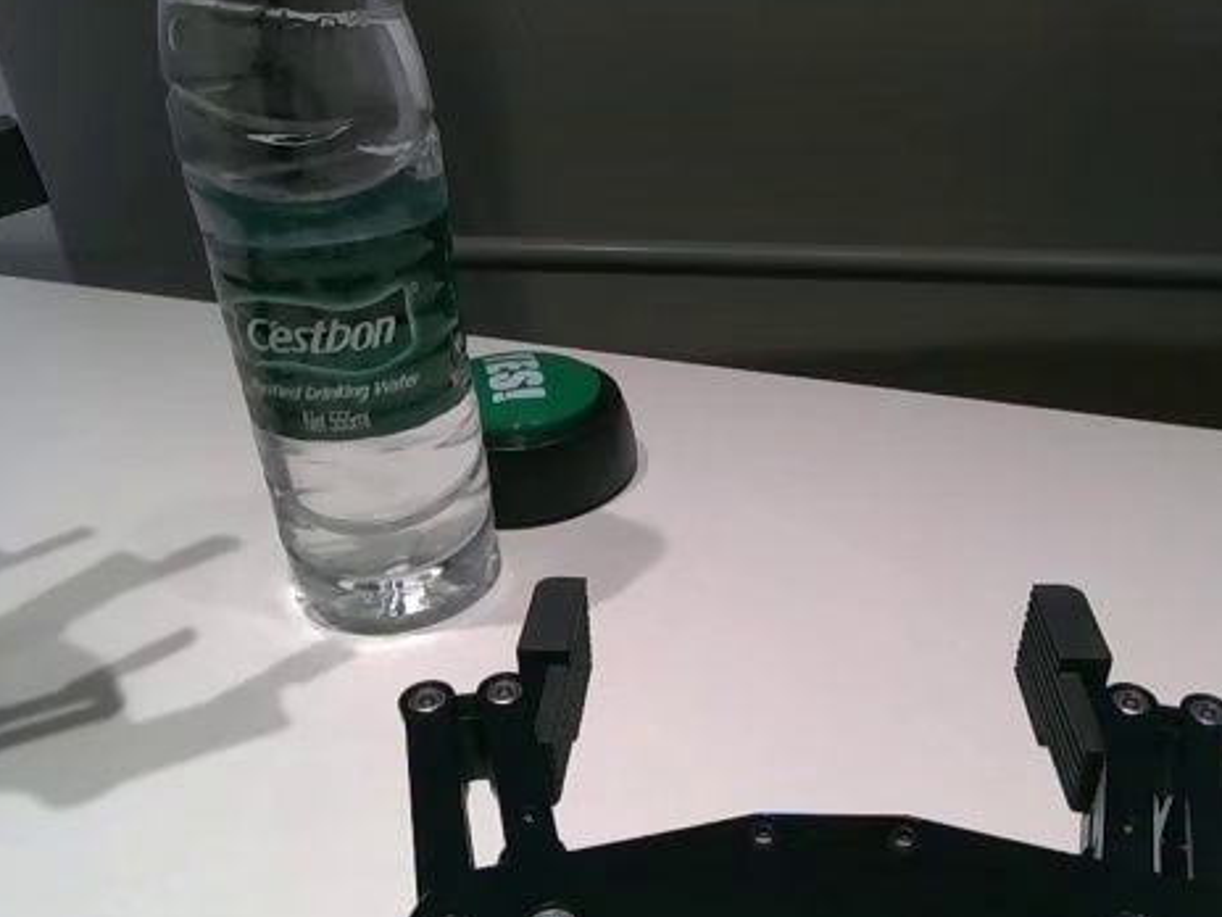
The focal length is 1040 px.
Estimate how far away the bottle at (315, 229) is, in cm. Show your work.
True size ≈ 5.7 cm
Edges: (210, 251), (445, 204)
Size in pixels = √((445 - 210)² + (251 - 204)²) = 240 px
Distance = focal length × true size / size in pixels = 1040 × 5.7 / 240 = 24.7 cm
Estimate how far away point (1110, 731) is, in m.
0.139
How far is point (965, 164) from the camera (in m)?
0.851
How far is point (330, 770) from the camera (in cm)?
26.3
